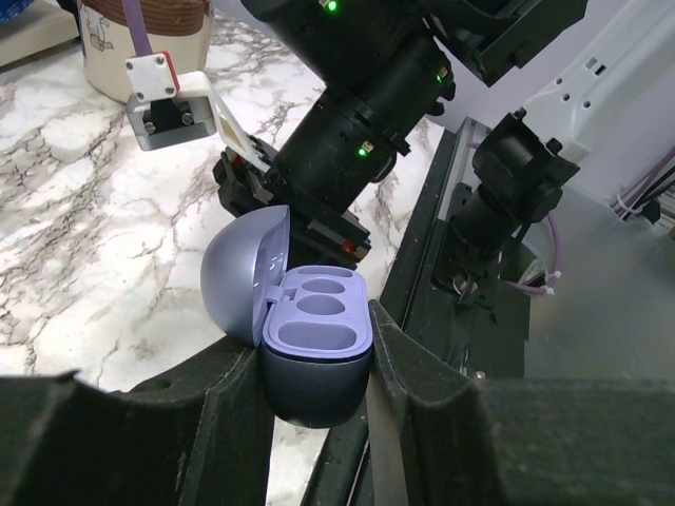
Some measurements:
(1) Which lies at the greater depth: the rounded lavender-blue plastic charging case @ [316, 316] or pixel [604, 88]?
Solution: Pixel [604, 88].
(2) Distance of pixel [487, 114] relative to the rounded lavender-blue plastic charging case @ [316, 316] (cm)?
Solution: 68.7 cm.
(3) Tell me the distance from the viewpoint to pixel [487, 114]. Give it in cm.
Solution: 69.0 cm.
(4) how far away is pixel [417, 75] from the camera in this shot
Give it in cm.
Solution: 22.2 cm.
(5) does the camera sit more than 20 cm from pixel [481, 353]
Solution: Yes.
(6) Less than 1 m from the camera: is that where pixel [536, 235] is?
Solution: Yes.
